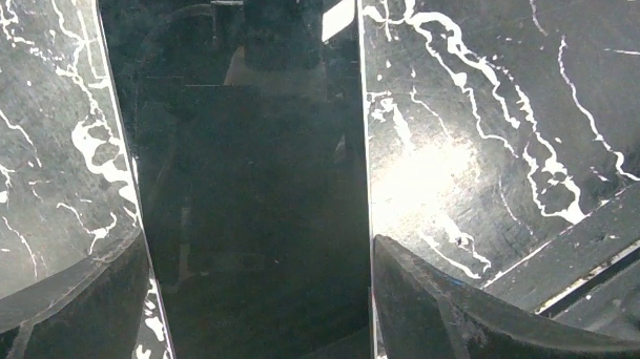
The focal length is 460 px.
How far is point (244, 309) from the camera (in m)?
0.150
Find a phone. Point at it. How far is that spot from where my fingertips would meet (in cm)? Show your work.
Where the fingertips would meet: pixel (260, 245), depth ≈ 14.9 cm
Phone: pixel (243, 107), depth ≈ 12.9 cm
Forward = object depth - fingertip depth = 12.9 - 14.9 = -2.0 cm
Right of the fingertips ≈ -0.4 cm
Down from the fingertips ≈ -4.1 cm
Total distance = sqrt(forward^2 + right^2 + down^2) = sqrt((-2.0)^2 + (-0.4)^2 + (-4.1)^2) = 4.6 cm
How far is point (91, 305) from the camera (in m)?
0.098
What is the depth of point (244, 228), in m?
0.140
